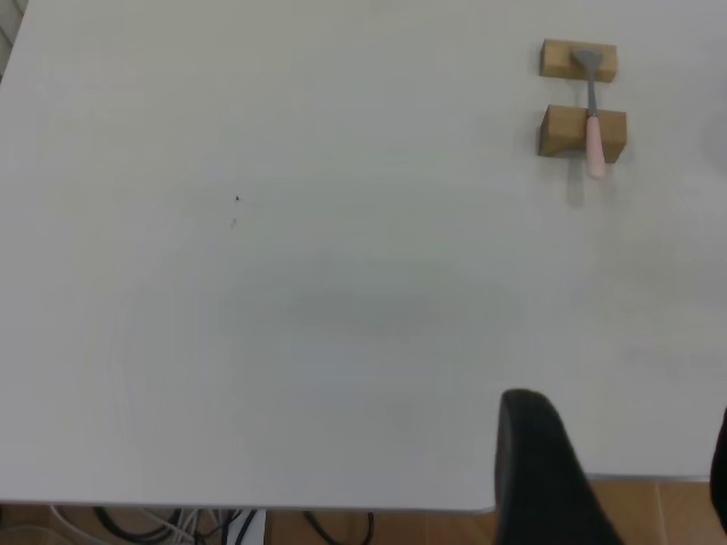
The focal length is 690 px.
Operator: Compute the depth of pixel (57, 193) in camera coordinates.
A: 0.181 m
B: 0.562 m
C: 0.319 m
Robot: B
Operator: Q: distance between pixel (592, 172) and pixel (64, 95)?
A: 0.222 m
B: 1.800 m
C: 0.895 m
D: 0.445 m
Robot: D
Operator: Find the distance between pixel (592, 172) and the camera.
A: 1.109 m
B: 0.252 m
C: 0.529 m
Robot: C
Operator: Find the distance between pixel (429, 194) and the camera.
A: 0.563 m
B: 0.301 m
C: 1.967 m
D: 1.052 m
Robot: A
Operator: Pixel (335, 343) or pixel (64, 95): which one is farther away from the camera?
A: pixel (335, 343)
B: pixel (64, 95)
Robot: B
